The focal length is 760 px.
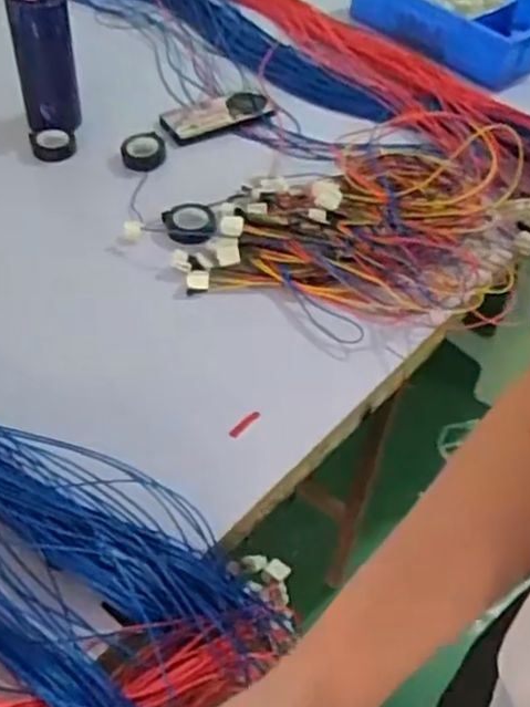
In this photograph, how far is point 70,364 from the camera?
3.051 feet

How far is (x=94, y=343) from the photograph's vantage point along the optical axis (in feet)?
3.02

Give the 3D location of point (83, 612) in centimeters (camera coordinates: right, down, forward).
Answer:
(-14.8, 21.1, 60.5)

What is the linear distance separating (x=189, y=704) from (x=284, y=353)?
1.467 ft

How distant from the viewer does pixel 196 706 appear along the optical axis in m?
0.65

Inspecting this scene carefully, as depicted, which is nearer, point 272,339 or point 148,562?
point 148,562

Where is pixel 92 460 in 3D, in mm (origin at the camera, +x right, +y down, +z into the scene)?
(-156, 97, 674)

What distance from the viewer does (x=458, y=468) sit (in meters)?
0.36

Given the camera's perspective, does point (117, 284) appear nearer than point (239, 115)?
Yes

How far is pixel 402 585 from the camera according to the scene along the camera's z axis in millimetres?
350

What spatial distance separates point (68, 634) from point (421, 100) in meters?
0.91

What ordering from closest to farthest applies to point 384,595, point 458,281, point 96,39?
1. point 384,595
2. point 458,281
3. point 96,39

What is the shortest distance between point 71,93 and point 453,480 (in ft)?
2.83

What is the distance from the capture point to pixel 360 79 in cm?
116.1

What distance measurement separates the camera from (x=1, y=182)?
95.8cm

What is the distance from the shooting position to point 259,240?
35.19 inches

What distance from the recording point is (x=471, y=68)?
1.19 meters

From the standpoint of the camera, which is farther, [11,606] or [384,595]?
[11,606]

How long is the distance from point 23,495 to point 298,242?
1.423 ft

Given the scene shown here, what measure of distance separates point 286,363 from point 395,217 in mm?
228

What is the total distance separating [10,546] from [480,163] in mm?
789

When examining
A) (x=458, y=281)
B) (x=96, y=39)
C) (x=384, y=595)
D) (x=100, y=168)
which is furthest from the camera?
(x=96, y=39)

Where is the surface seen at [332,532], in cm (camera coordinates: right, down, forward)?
(12.8, 34.2, 143.4)
